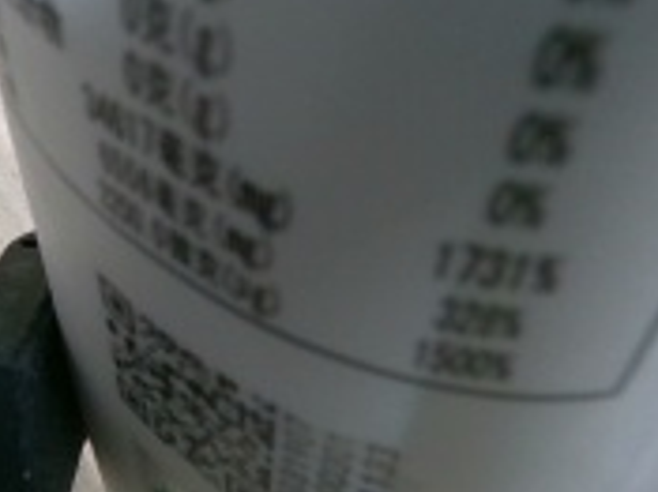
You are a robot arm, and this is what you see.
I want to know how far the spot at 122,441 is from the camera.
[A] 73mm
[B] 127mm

A

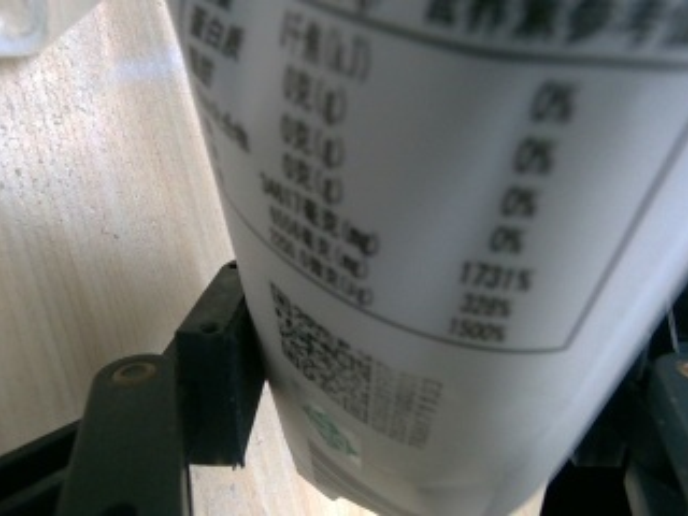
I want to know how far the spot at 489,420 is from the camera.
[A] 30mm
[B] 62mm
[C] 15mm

B

